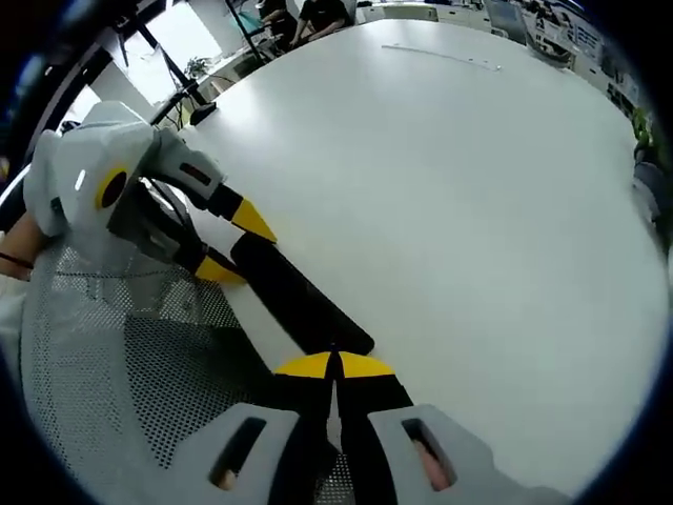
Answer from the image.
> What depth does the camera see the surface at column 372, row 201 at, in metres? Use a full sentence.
The surface at column 372, row 201 appears at a camera distance of 0.182 metres.
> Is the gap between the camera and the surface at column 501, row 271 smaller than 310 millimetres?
yes
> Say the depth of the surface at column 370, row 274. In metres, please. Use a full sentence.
The estimated depth of the surface at column 370, row 274 from the camera is 0.157 metres.
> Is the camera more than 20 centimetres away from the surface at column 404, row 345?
no
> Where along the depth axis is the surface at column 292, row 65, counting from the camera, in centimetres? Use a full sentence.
The z-distance from the camera to the surface at column 292, row 65 is 45.1 centimetres.
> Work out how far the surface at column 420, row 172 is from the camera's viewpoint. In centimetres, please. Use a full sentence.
The surface at column 420, row 172 sits 18.0 centimetres from the camera.
